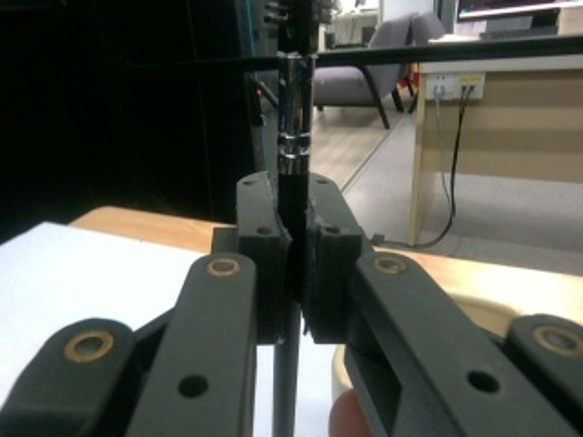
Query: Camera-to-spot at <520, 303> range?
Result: 380 mm
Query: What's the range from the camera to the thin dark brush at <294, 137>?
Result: 90 mm
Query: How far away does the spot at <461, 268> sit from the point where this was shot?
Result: 438 mm
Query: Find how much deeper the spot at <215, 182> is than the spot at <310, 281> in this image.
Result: 1437 mm
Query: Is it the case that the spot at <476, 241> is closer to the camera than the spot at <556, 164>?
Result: no
